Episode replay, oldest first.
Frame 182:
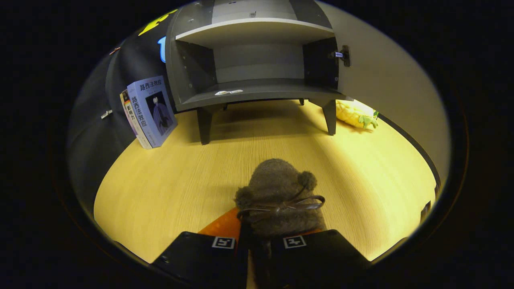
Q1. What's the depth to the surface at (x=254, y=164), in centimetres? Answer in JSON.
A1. {"result_cm": 27.0}

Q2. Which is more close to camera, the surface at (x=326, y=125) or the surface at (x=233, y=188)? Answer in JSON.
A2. {"result": "surface at (x=233, y=188)"}

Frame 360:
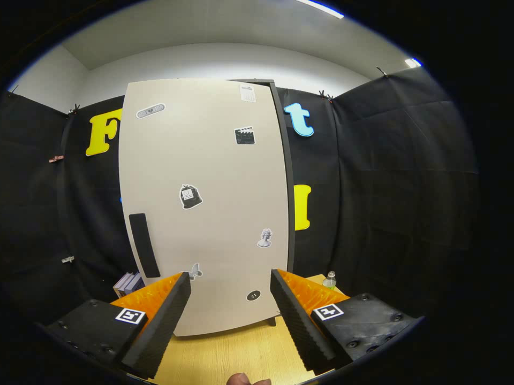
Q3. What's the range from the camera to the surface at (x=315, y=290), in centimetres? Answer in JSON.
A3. {"result_cm": 10.0}

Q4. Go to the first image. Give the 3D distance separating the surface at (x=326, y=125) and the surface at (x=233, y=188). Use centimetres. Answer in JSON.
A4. {"result_cm": 37.0}

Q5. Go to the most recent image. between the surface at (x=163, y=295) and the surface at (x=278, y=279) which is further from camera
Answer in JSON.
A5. {"result": "surface at (x=278, y=279)"}

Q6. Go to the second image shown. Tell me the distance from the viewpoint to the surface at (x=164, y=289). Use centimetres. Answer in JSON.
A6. {"result_cm": 9.4}

